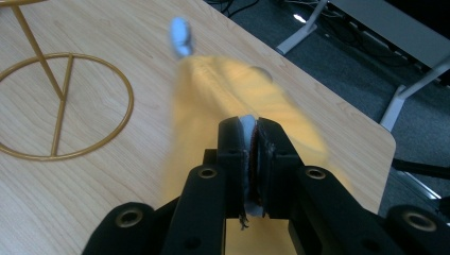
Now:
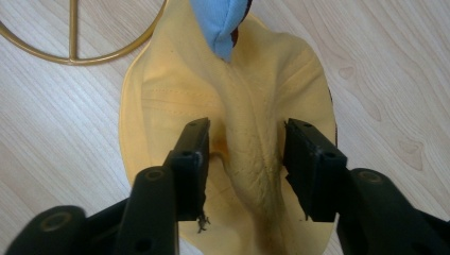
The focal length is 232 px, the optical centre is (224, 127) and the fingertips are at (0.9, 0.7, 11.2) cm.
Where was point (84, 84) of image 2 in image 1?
[59, 174]
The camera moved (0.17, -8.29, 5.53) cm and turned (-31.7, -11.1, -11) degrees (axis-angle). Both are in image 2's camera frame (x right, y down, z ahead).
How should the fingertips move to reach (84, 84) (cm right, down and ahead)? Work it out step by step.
In image 1: (59, 174)
Lens distortion: small
Corrected for the turn = (59, 174) rotated by (31.7, 11.1, 11) degrees = (117, 16)
Shift in y = 16 − 84 = -68 px
Pixels from centre = 16 − 127 = -111 px
Depth = (focal length × move down − pixels from centre × move ahead) ÷ shift = (232 × (-8.29) − (-111) × 5.53) ÷ (-68) = (-1923.28 − (-613.83)) ÷ (-68) = -1309.45 ÷ (-68) = 19.3 cm
Right of the camera ≈ -11.8 cm
Down from the camera ≈ -3.6 cm
From the fingertips = (right, down, depth) − fingertips = (-11.8, -3.6, 19.3) − (0.9, 0.7, 11.2) = (-12.7, -4.3, 8.1) cm
Would closing now pinch that exact spot? no
